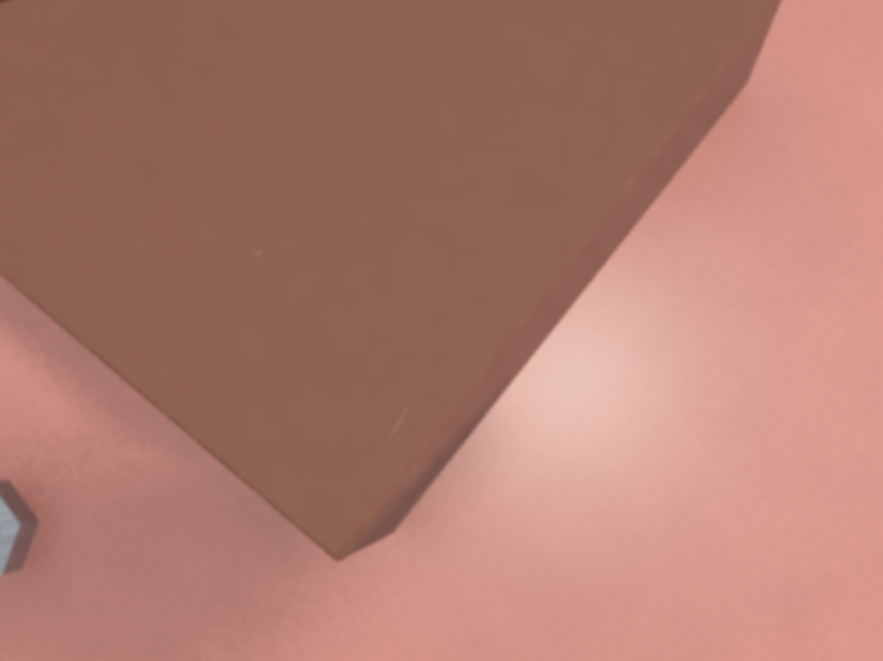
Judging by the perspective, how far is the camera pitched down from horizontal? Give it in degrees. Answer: 82°
